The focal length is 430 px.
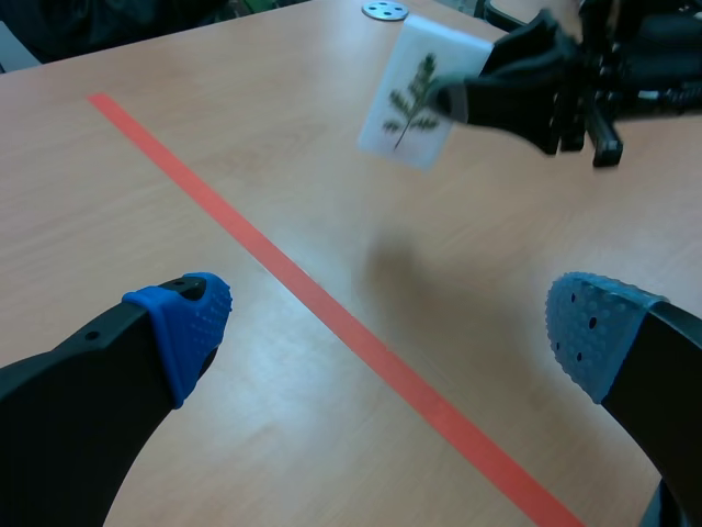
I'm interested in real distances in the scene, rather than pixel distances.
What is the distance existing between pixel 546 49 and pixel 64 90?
0.446 metres

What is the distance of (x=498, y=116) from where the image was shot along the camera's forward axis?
10.20 inches

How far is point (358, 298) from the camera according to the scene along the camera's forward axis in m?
0.310

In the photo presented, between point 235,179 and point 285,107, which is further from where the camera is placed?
point 285,107

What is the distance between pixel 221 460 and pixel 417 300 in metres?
0.164

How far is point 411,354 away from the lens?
0.286m

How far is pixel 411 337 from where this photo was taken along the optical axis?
0.964ft

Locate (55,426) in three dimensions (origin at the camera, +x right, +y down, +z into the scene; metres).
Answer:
(-0.045, 0.024, 0.065)

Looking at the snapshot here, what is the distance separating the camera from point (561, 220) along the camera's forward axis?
0.379 meters

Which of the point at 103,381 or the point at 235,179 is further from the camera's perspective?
the point at 235,179

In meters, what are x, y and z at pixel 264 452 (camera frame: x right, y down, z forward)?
(-0.050, 0.101, 0.240)

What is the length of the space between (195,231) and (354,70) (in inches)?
11.53

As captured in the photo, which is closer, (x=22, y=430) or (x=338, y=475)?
(x=22, y=430)

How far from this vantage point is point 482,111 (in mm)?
259

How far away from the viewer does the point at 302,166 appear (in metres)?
0.392

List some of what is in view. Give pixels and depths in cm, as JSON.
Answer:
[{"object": "many-leaflet sprig", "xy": [407, 104], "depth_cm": 29.0}]

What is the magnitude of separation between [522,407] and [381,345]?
0.097m

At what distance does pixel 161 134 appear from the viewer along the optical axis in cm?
40.2
